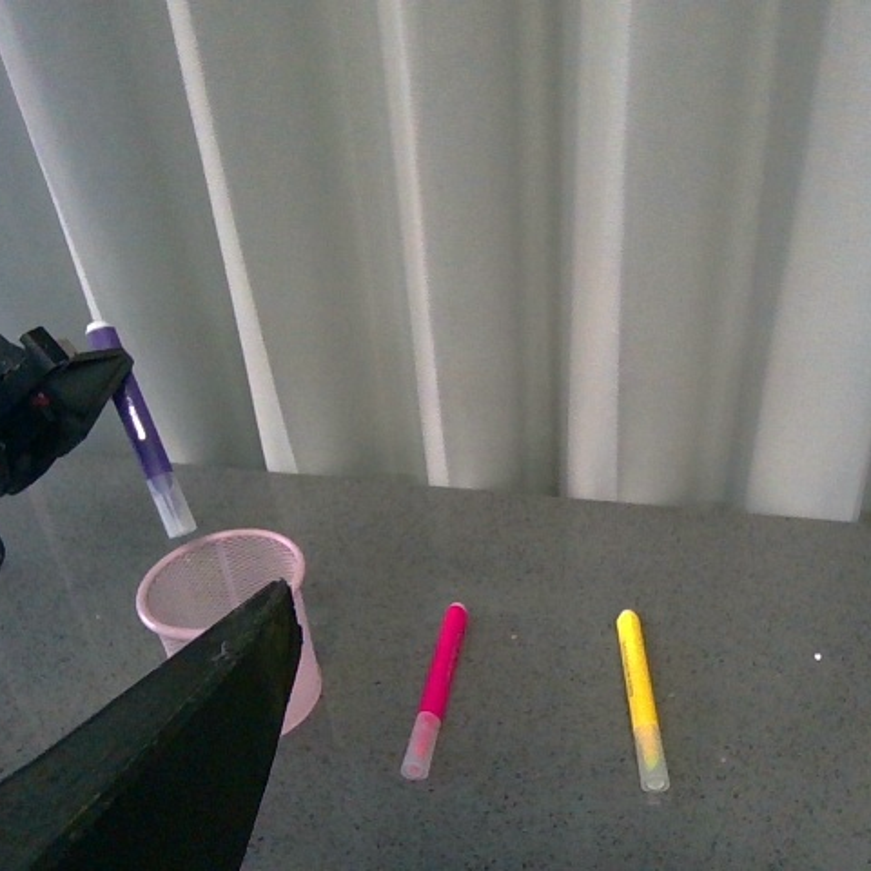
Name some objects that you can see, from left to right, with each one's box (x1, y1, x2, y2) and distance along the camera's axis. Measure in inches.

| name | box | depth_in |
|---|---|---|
| pink mesh cup | [136, 530, 321, 735] | 17.2 |
| pink marker | [401, 602, 468, 780] | 16.3 |
| yellow marker | [617, 610, 670, 793] | 15.8 |

